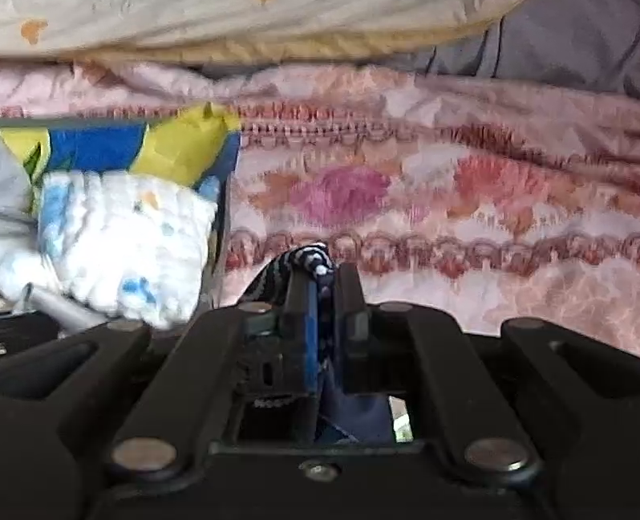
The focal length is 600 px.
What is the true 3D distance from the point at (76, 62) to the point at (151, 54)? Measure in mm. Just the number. 85
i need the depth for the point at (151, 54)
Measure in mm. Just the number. 533
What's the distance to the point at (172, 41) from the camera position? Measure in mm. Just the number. 519
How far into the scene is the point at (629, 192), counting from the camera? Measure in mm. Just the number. 455
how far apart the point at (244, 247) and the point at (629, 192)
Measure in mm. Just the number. 321
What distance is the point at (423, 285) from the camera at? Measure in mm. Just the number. 378
